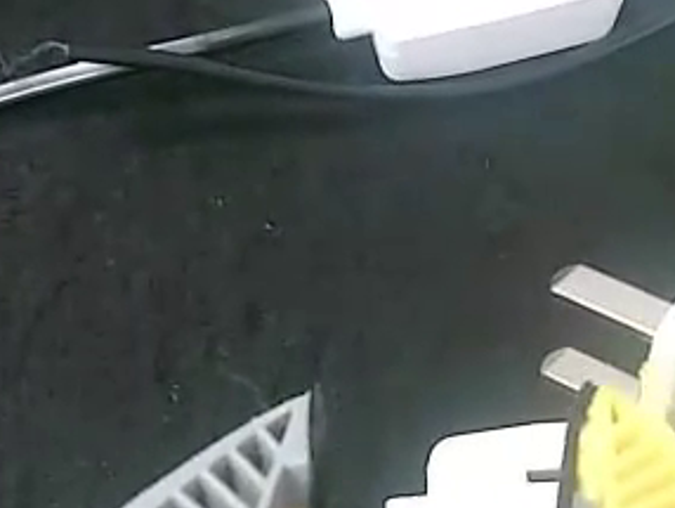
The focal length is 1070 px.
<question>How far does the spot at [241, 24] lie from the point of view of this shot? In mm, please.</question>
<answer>216 millimetres</answer>
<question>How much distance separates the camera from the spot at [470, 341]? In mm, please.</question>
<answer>190 millimetres</answer>
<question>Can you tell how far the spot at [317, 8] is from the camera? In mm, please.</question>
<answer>213 millimetres</answer>
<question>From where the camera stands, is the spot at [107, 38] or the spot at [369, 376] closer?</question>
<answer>The spot at [369, 376]</answer>
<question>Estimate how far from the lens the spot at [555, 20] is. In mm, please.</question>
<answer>203 millimetres</answer>
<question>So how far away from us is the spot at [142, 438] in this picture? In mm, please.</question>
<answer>183 millimetres</answer>
